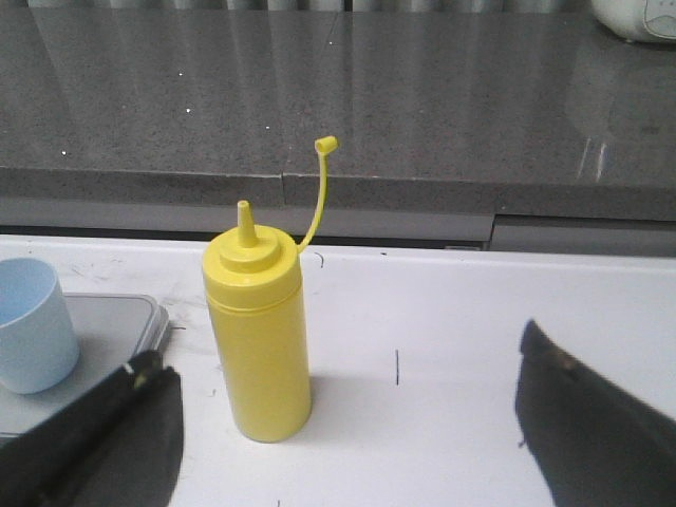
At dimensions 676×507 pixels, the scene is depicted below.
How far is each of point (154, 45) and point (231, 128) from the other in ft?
1.160

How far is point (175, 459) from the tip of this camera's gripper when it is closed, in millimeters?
41

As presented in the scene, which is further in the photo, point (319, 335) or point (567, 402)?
point (319, 335)

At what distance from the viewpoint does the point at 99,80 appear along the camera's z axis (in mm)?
742

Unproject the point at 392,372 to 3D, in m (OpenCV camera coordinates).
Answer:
(0.050, 0.113, 0.450)

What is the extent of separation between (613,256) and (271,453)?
415 mm

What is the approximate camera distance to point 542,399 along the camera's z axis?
10.2cm

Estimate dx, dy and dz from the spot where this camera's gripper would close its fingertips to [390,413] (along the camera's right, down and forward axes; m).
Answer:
(0.041, 0.106, 0.302)

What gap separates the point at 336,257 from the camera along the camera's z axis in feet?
1.885

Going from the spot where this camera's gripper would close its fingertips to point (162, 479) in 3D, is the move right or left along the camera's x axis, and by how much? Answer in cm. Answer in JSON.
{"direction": "left", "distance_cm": 3.8}

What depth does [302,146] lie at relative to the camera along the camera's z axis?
0.580 m

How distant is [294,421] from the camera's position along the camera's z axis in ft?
1.299

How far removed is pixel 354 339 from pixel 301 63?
0.479 metres

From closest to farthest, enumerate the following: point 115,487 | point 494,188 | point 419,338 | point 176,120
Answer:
point 115,487
point 419,338
point 494,188
point 176,120

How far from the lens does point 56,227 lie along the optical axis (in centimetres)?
61.5

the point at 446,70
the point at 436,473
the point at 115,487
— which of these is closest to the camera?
the point at 115,487

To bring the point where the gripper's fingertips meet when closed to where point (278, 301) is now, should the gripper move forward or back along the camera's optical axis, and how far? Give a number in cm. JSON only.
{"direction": "forward", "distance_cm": 19.8}

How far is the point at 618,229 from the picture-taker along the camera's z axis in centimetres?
55.2

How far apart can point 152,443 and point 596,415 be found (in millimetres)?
80

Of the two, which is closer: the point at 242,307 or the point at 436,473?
the point at 242,307

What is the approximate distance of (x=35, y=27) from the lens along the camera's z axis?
0.955 m

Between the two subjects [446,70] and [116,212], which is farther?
[446,70]

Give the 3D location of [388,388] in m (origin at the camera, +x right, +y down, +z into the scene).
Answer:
(0.045, 0.123, 0.438)

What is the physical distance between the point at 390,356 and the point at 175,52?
629 mm

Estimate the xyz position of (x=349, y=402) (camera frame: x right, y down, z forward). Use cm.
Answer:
(1.2, 13.2, 42.7)

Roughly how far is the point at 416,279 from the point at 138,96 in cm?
44.6

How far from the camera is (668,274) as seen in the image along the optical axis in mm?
544
